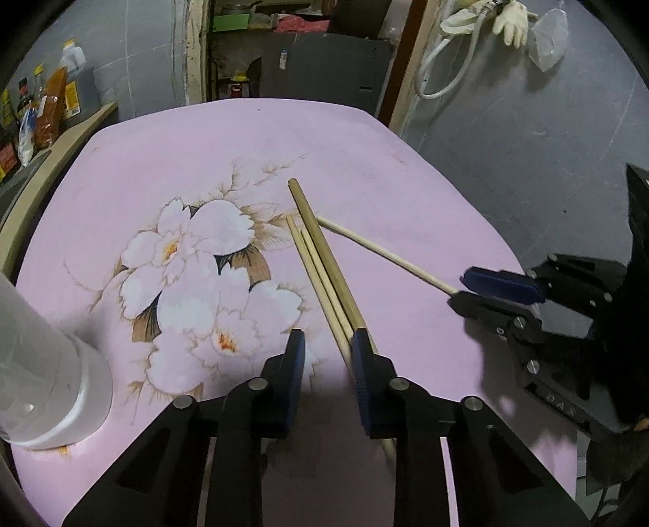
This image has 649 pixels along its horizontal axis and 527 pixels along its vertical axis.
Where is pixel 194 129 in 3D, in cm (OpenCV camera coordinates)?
(-15.6, -17.0, 22.8)

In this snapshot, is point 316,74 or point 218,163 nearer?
point 218,163

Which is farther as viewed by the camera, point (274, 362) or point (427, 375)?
point (427, 375)

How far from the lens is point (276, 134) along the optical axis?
241 mm

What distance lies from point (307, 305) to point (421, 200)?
0.497ft

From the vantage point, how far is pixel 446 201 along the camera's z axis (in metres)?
0.224

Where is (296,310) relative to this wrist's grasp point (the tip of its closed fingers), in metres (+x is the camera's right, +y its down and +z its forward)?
(-0.016, -0.014, 0.007)

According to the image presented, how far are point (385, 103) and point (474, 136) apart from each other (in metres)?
0.385

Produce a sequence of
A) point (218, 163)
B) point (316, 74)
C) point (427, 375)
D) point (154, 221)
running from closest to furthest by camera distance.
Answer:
point (427, 375), point (154, 221), point (218, 163), point (316, 74)

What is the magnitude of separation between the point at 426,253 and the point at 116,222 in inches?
9.73

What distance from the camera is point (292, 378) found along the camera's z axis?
8.5 centimetres

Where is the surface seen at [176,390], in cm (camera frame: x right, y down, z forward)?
(-7.3, 5.7, 9.5)

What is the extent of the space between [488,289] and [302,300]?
123 millimetres

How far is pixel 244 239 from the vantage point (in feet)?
0.512

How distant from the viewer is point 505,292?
0.131 meters

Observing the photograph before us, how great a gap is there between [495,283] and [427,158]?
3.034ft

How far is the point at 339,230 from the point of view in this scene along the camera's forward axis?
6.90 inches

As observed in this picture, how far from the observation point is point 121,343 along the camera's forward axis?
102 millimetres

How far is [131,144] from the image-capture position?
20.2cm

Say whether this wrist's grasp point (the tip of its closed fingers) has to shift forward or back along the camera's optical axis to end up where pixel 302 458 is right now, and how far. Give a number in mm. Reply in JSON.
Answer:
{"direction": "back", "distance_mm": 39}

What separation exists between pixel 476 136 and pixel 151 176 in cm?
88.3

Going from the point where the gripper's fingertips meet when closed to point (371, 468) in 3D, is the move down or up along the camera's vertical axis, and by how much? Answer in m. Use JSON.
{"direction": "down", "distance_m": 0.060}

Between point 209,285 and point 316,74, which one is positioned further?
point 316,74

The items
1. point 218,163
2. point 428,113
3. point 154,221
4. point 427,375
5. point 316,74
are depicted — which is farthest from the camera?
point 316,74

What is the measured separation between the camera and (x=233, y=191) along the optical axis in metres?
0.179

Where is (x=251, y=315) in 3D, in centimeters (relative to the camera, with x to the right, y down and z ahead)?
(-4.0, 2.2, 12.9)

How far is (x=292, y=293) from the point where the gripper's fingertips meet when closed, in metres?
0.032
